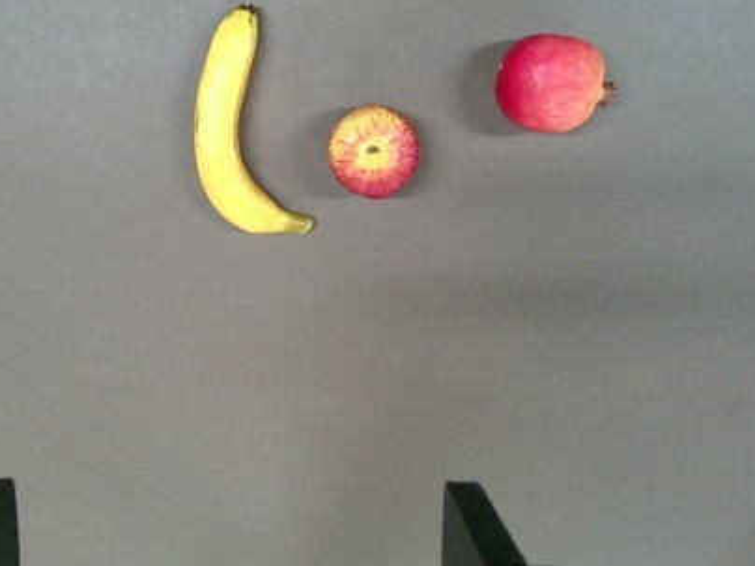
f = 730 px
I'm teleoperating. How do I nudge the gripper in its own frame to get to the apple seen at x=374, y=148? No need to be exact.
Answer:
Move the gripper 9 centimeters to the right, 10 centimeters up and 40 centimeters forward.
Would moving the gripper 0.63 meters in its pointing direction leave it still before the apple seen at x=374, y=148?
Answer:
Nope.
